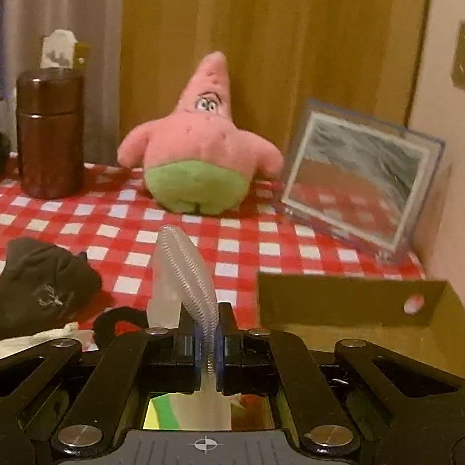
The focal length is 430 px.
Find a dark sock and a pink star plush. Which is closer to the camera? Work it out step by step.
Dark sock: at (40, 289), depth ≈ 38.9 cm
Pink star plush: at (201, 146), depth ≈ 58.4 cm
Comparison: 38.9 < 58.4
Answer: dark sock
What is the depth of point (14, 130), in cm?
72.7
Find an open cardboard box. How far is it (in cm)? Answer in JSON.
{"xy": [458, 329], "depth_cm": 36.5}
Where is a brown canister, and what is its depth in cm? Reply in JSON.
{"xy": [50, 132], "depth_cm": 61.2}
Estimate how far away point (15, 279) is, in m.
0.38
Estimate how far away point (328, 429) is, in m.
0.06
